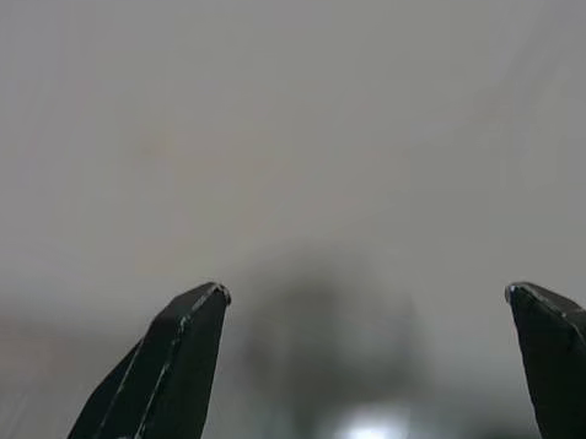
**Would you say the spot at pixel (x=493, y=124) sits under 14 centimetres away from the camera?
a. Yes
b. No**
b

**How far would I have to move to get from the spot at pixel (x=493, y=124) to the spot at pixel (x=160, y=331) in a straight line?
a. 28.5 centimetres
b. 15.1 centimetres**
a

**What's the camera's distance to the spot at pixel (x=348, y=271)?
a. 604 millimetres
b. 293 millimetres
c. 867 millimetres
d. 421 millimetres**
b

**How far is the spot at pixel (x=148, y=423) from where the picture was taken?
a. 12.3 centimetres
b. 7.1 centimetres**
b

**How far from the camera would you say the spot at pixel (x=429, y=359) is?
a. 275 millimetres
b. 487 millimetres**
a

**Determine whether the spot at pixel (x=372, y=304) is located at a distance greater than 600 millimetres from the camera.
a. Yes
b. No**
b

